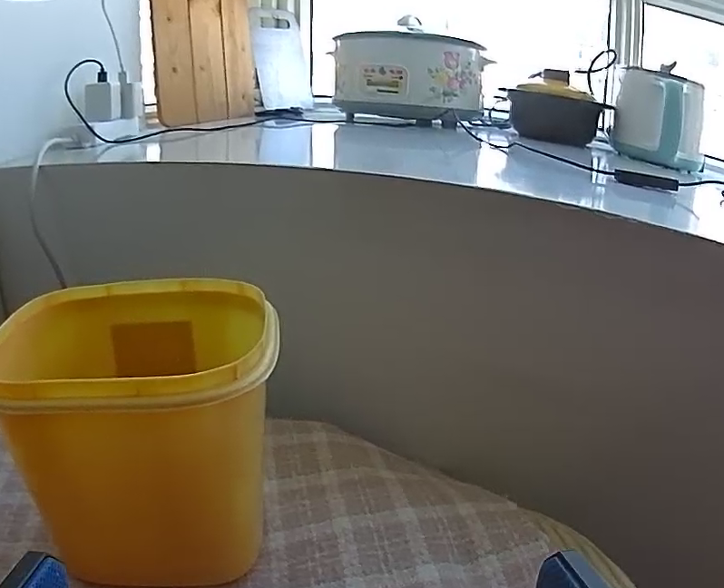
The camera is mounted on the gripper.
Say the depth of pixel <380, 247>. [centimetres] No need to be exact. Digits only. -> 39
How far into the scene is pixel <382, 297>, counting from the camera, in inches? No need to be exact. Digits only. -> 16
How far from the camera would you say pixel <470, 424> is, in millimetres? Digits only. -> 405
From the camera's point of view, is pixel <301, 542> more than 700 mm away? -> no
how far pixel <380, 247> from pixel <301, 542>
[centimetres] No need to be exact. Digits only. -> 20
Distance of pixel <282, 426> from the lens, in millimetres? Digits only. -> 400
